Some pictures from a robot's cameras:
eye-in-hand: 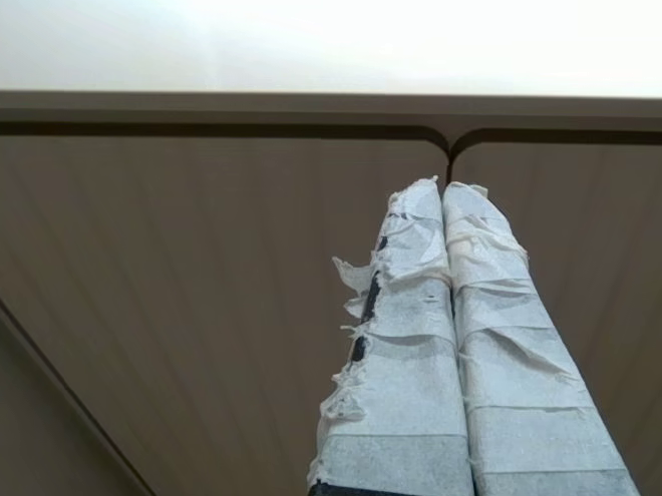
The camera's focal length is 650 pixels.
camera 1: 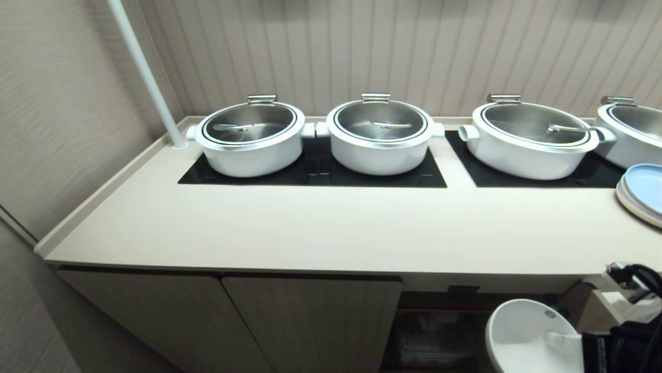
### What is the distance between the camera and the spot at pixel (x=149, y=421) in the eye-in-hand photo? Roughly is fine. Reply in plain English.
Relative to the camera, the spot at pixel (x=149, y=421) in the eye-in-hand photo sits at a depth of 85 centimetres.

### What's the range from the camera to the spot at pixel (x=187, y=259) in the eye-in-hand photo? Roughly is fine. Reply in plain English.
The depth of the spot at pixel (x=187, y=259) in the eye-in-hand photo is 57 centimetres.

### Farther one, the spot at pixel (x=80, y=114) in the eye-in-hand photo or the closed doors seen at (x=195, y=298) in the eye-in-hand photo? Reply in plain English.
Comparing the closed doors seen at (x=195, y=298) in the eye-in-hand photo and the spot at pixel (x=80, y=114) in the eye-in-hand photo, the more distant object is the closed doors seen at (x=195, y=298) in the eye-in-hand photo.

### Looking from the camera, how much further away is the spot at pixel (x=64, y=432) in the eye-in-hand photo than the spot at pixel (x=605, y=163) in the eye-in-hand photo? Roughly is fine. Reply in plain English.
The offset in depth of the spot at pixel (x=64, y=432) in the eye-in-hand photo relative to the spot at pixel (x=605, y=163) in the eye-in-hand photo is 45 centimetres.

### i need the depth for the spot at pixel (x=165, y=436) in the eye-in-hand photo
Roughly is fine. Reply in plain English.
The spot at pixel (x=165, y=436) in the eye-in-hand photo appears at a camera distance of 88 centimetres.

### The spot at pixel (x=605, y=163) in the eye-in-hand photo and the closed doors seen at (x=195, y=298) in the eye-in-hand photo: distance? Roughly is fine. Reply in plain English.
Measured point to point, the spot at pixel (x=605, y=163) in the eye-in-hand photo and the closed doors seen at (x=195, y=298) in the eye-in-hand photo are 37 centimetres apart.

